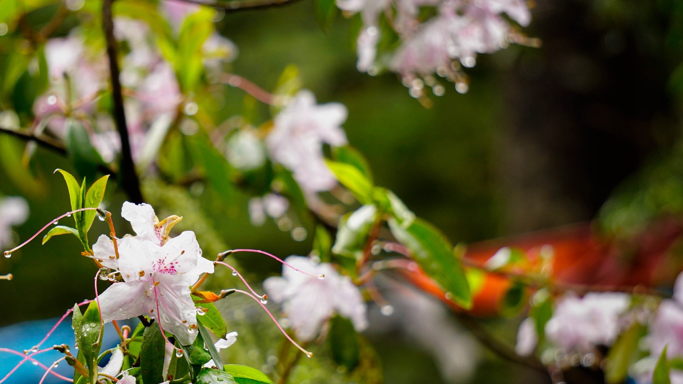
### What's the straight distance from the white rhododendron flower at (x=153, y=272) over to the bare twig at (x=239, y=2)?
8.4 in

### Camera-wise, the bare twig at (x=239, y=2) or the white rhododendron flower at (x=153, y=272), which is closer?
The white rhododendron flower

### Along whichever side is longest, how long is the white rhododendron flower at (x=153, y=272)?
2.1 in

